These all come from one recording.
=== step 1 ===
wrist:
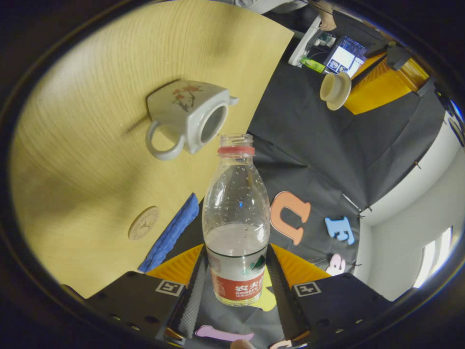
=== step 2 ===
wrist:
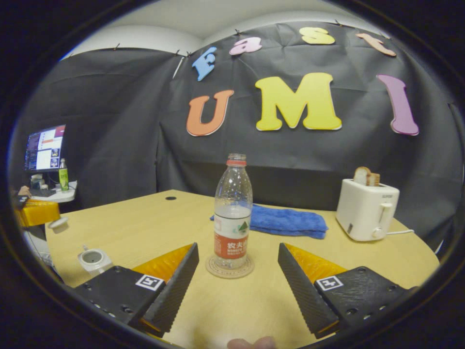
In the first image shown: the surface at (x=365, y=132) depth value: 93 centimeters
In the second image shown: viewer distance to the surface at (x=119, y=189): 86 centimeters
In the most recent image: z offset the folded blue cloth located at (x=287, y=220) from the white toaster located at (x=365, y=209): 17 centimeters
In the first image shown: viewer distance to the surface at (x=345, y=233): 97 centimeters
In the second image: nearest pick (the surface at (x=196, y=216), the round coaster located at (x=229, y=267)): the round coaster located at (x=229, y=267)
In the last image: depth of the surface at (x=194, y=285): 19 centimeters
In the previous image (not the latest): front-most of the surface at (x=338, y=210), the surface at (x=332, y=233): the surface at (x=332, y=233)
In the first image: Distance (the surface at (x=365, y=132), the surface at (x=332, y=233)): 101 centimeters
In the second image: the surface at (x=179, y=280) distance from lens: 8 centimeters
